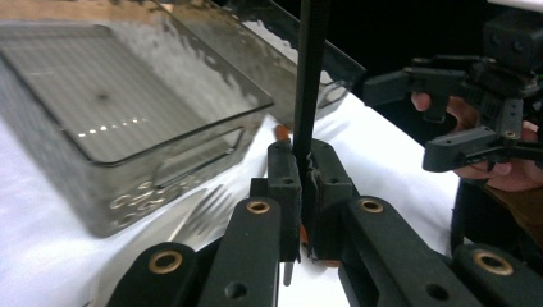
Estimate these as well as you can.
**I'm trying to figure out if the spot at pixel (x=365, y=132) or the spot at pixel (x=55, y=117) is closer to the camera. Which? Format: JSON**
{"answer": "spot at pixel (x=55, y=117)"}

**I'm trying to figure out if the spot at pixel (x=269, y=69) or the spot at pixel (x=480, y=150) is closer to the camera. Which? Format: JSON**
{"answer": "spot at pixel (x=480, y=150)"}

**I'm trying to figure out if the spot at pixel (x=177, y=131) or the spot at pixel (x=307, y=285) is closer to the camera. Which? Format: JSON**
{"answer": "spot at pixel (x=307, y=285)"}

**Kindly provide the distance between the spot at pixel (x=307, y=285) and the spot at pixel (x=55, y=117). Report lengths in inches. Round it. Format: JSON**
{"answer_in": 8}

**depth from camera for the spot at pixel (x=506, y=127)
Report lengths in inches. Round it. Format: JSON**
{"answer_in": 7}

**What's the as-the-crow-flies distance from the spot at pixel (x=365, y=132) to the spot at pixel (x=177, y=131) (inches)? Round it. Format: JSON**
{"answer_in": 12}

